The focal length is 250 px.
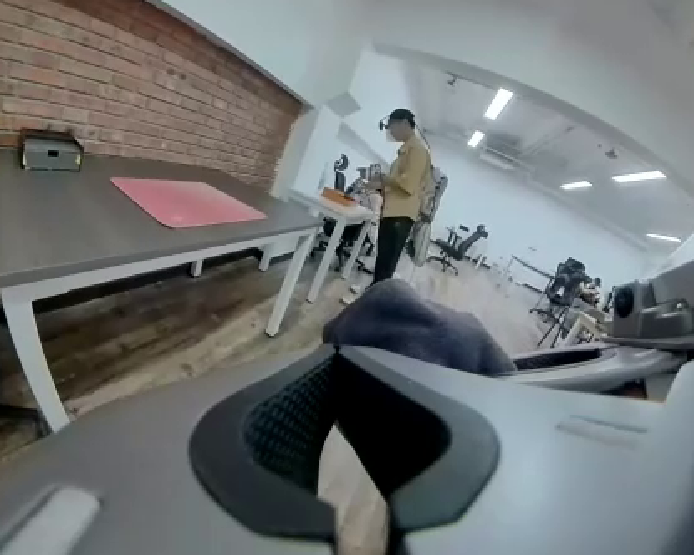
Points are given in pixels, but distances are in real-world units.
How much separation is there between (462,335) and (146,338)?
4.592 feet

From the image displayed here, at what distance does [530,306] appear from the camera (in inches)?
194.15

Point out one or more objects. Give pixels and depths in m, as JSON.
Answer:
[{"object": "cloth", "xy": [417, 323], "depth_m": 0.124}]

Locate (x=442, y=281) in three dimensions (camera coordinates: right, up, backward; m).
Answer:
(1.625, -0.103, -4.227)

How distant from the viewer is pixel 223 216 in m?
0.749

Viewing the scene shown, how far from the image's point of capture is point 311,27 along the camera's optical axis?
112.7cm

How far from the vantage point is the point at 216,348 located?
1.223 metres

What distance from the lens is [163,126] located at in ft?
2.933

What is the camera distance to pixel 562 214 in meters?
4.944

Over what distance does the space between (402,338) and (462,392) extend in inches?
1.88

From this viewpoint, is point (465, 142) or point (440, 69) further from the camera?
point (465, 142)

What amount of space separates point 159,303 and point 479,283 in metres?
5.429

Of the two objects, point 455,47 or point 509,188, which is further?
point 509,188

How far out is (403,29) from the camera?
4.470ft

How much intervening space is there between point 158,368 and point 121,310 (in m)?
0.419

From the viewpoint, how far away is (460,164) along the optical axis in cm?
539.6

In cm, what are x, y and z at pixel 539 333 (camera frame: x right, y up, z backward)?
(315.6, -104.1, -369.5)

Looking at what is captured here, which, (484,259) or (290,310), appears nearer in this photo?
(290,310)
